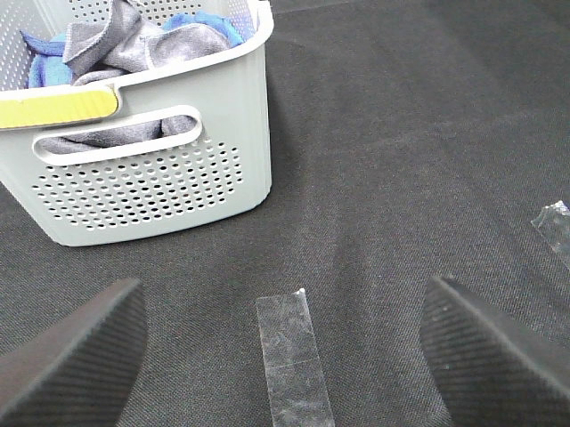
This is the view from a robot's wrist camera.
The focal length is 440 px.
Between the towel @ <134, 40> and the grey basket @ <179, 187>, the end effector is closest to the grey basket.
